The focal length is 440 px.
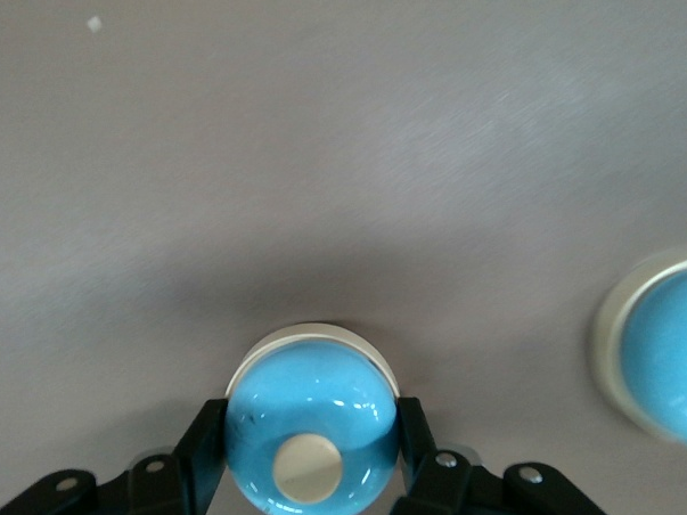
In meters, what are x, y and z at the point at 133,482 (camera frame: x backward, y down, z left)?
(-0.105, 0.054, 0.051)

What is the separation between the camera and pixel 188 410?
0.171 meters

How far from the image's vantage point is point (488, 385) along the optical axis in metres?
0.161

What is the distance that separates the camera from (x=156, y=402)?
17.1 cm

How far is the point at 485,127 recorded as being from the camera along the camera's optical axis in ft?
0.500

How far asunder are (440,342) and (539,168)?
0.231 ft

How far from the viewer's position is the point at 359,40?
0.153 metres

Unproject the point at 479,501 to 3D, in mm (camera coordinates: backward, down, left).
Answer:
(-104, 58, -32)

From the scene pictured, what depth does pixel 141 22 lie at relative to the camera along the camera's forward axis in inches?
6.23

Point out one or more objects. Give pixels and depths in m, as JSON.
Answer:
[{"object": "blue bell", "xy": [307, 439], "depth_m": 0.118}]

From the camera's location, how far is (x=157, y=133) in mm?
161

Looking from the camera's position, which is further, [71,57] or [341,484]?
[71,57]

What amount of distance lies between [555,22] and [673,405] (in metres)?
0.126

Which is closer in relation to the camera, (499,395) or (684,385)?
(684,385)

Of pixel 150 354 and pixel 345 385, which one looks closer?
pixel 345 385

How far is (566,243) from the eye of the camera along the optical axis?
15.4 cm

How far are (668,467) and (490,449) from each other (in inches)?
2.48

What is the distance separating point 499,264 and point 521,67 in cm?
6.8
